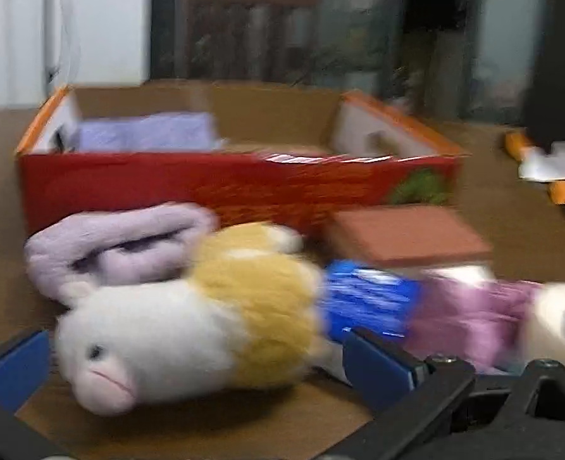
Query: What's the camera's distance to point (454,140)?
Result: Around 0.691 m.
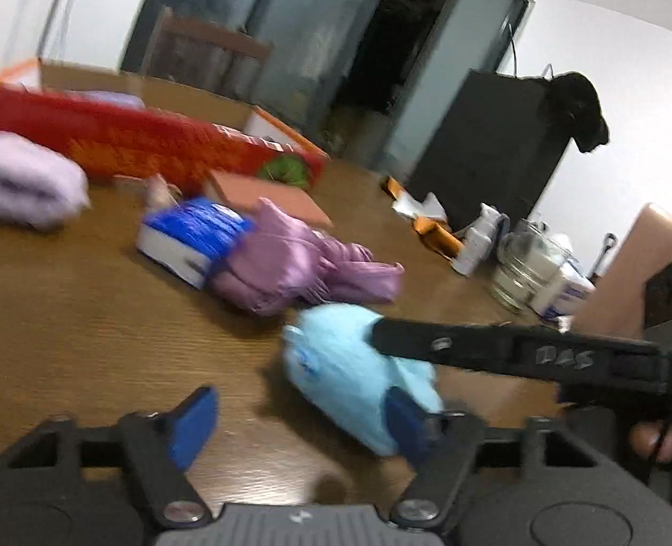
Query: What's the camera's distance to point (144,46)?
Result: Around 1.593 m.
